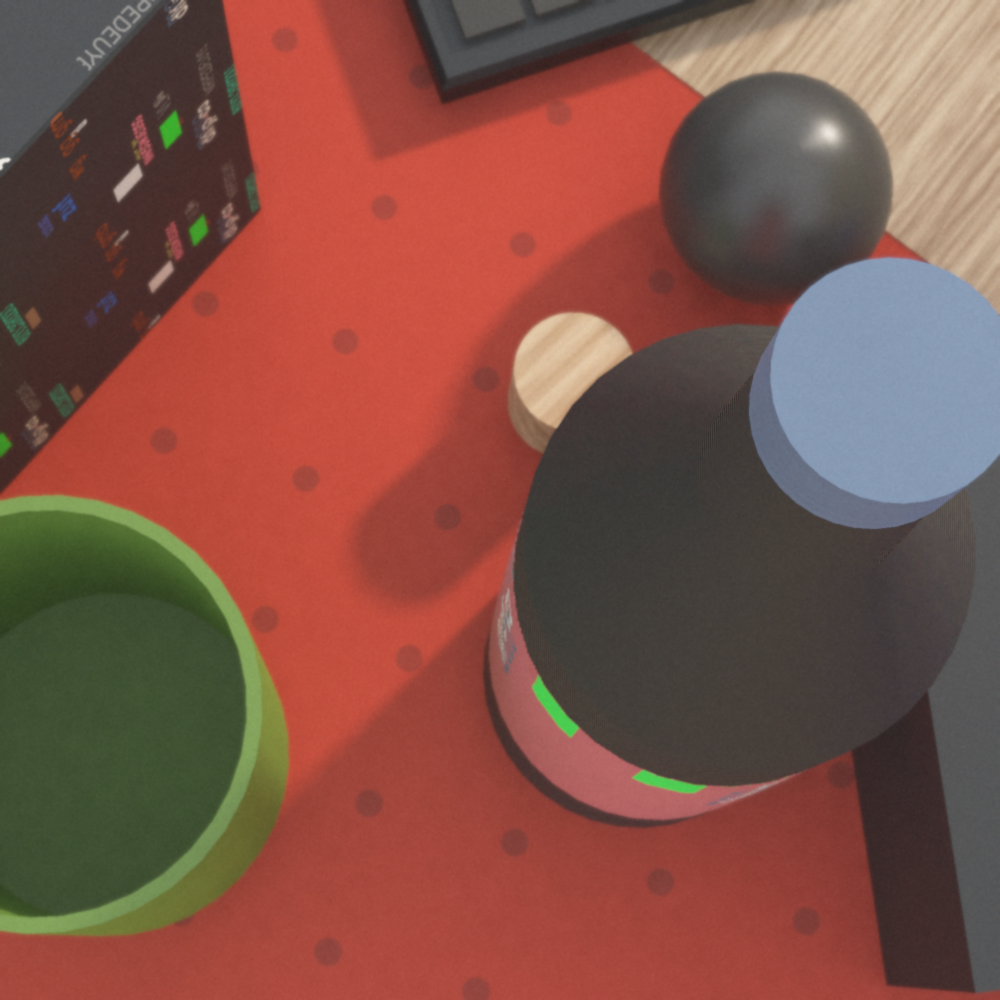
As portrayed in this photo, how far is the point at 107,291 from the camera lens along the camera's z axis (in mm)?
527

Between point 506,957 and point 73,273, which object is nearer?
point 73,273

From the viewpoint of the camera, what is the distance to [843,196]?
540 millimetres

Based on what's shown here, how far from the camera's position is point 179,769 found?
0.557m

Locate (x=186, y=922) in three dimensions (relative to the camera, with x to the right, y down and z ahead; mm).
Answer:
(-75, 101, 554)

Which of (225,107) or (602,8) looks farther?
(602,8)

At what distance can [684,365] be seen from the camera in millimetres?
370

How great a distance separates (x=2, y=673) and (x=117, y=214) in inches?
5.01

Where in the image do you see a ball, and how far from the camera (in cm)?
(775,186), 53.7 cm

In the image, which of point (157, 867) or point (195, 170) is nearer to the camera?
point (195, 170)

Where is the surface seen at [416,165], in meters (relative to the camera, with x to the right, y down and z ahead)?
(-0.021, -0.085, 0.592)

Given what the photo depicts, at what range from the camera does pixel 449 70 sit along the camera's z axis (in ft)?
1.909

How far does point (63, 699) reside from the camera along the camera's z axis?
0.559 metres

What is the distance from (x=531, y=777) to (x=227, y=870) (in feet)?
0.264

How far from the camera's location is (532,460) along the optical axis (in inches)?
22.79

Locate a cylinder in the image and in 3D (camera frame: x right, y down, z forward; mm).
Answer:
(559, 371), at (14, -31, 552)

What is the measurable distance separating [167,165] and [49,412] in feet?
0.276

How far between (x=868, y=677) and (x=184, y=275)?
10.30 inches

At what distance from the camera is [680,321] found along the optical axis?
0.587 m
